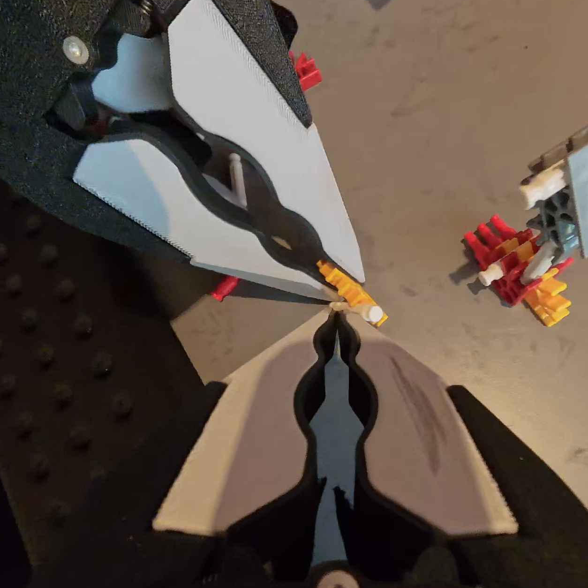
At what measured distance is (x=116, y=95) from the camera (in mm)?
142

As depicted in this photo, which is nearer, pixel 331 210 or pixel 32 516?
pixel 331 210

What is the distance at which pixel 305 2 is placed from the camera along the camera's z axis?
237 mm

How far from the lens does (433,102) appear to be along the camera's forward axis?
0.191m

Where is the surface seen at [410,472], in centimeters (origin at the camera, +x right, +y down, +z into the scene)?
(2.3, 3.5, 6.6)

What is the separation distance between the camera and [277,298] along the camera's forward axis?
183 millimetres

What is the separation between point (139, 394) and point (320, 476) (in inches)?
3.32

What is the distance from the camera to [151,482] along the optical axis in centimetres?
7.0

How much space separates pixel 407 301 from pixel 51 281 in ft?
0.549

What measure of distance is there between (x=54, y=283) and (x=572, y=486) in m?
0.239

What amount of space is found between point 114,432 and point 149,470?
0.344 feet

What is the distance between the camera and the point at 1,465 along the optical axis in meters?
0.178

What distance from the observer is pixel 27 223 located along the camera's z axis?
0.215 metres

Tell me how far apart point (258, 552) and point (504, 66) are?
221mm

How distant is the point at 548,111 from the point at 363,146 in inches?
3.27

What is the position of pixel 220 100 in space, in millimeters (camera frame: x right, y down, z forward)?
(-20, -54, 124)

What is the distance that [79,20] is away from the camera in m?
0.112

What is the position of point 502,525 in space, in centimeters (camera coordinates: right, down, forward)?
(3.6, 3.9, 5.4)

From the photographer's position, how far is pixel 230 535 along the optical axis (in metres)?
0.059
